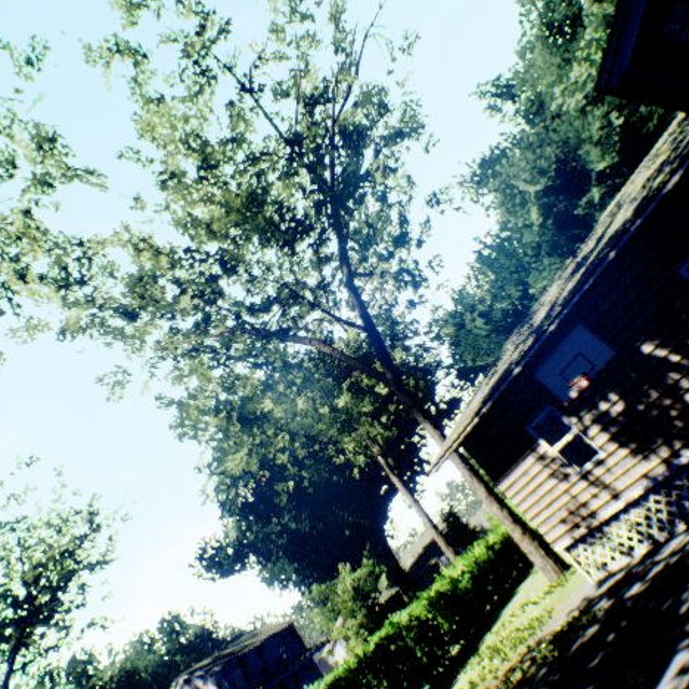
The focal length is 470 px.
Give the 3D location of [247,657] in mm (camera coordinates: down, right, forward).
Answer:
(28953, -9098, 43237)

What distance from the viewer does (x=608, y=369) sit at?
34.1ft

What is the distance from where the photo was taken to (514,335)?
1639 cm

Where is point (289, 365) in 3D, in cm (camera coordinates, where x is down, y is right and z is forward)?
(82, -220, 1863)

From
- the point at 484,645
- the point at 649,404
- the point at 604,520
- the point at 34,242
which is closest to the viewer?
the point at 649,404

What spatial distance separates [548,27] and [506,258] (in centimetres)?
1742

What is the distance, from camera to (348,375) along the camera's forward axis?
824 inches

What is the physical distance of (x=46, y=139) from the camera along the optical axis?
43.6ft

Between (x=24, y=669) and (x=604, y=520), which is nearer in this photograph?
(x=604, y=520)

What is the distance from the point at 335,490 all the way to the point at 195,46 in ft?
122

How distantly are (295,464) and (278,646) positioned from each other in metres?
21.7

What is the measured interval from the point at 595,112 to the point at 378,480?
36.7m

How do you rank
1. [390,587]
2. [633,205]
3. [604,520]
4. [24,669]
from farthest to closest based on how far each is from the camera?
[390,587] → [24,669] → [604,520] → [633,205]

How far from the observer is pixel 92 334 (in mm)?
19937

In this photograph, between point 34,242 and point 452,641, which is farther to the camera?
point 452,641

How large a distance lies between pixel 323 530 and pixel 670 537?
3604 centimetres

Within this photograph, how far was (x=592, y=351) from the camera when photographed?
1020 centimetres

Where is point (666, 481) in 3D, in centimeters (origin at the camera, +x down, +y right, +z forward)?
(291, 678, 1015)

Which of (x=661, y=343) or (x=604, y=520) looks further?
(x=604, y=520)

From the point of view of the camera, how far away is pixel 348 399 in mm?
30113

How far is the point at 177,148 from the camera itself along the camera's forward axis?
17919 mm

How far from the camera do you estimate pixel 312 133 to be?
1971 cm

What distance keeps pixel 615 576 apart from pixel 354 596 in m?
12.9
